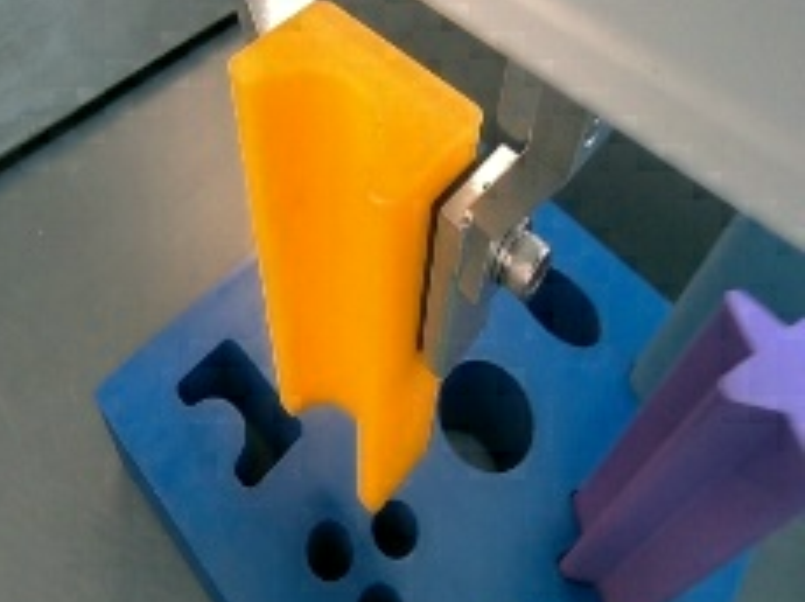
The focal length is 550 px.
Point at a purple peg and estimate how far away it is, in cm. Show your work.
Pixel: (712, 463)
Opposite edges: (636, 421), (776, 526)
Apparent size = √((776 - 636)² + (526 - 421)²) = 175 px
Physical size ≈ 4.8 cm
Distance from the camera = focal length · physical size / apparent size = 550 · 4.8 / 175 = 15.1 cm
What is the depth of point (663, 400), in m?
0.17
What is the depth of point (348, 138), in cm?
12.4
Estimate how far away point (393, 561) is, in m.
0.21
